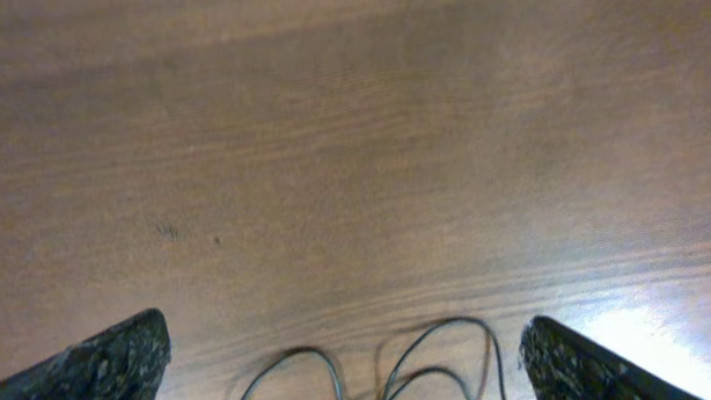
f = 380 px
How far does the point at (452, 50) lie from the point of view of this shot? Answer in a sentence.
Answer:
The point at (452, 50) appears at a camera distance of 32.0 cm.
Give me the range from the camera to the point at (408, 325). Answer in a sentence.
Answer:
The distance between the lens and the point at (408, 325) is 30.9 cm.
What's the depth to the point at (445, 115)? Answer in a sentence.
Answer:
The camera sees the point at (445, 115) at a depth of 31.8 cm.
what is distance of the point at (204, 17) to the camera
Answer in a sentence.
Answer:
The point at (204, 17) is at a depth of 31.4 cm.
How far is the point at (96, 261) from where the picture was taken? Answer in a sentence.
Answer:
The camera's distance to the point at (96, 261) comes out to 30.3 cm.
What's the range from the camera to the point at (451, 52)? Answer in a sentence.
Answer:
Looking through the camera, the point at (451, 52) is about 32.0 cm away.
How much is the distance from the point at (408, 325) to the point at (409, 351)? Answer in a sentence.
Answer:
The real-world distance between the point at (408, 325) and the point at (409, 351) is approximately 2.1 cm.
